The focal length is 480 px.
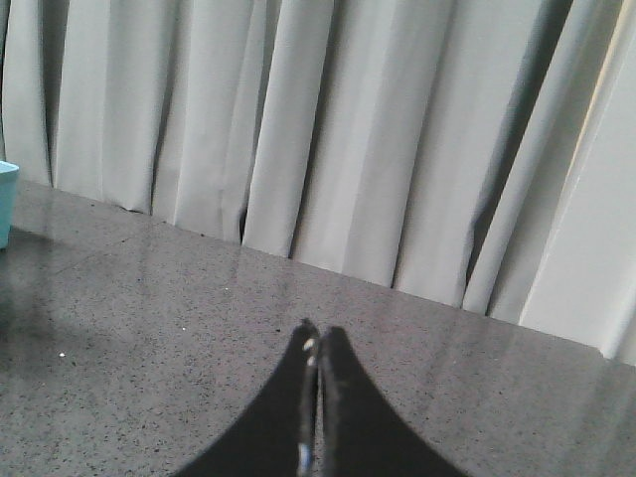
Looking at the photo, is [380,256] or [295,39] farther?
[380,256]

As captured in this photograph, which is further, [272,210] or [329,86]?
[272,210]

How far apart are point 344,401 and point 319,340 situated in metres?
0.027

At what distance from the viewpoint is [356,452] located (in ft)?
0.217

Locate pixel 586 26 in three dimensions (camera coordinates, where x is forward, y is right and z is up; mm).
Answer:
(594, 321, 244)

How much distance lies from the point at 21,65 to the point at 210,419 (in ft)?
2.179

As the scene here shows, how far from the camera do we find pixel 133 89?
0.744 m

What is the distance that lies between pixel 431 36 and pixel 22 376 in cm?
58.3

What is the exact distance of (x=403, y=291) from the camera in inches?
29.44

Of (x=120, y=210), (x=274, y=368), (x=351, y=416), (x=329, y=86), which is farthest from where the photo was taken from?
(x=120, y=210)

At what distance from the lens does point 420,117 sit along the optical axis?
669 millimetres

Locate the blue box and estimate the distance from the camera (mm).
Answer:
(6, 199), 573 mm

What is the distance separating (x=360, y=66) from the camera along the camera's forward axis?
0.665m

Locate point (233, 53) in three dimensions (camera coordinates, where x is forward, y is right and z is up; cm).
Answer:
(67.6, -12.3, 24.2)

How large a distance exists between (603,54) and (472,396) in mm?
452

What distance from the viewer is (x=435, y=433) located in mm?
450

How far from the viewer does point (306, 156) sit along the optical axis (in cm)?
72.0

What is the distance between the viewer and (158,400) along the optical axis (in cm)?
41.4
